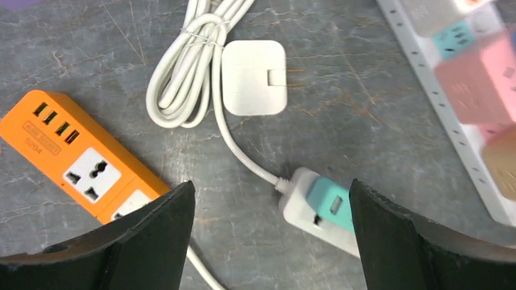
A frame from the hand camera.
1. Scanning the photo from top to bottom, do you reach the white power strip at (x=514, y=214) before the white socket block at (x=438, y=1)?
no
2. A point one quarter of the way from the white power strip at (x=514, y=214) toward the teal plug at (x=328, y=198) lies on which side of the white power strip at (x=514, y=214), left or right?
left
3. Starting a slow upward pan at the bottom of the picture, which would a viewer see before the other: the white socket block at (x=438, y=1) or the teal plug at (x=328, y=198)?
the teal plug
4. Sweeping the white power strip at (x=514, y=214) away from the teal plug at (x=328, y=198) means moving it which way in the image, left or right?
right
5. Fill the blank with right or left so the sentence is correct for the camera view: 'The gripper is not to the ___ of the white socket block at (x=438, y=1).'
right
